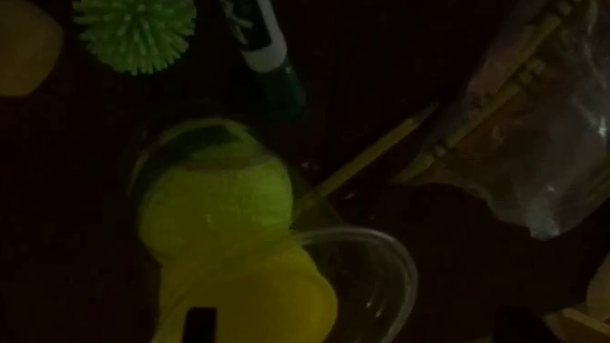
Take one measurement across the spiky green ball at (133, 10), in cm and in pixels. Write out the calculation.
Physical span ≈ 3.8 cm
Opposite edges: (75, 10), (195, 10)
Apparent span = 195 - 75 = 120 px
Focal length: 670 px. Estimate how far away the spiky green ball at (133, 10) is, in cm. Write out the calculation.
Distance = focal length · physical span / apparent span = 670 · 3.8 / 120 = 21.2 cm
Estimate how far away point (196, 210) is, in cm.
22.7
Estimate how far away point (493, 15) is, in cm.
29.3
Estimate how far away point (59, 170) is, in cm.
26.6
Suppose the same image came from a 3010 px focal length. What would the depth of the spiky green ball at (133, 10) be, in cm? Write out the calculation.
Distance = focal length · physical span / apparent span = 3010 · 3.8 / 120 = 95.3 cm
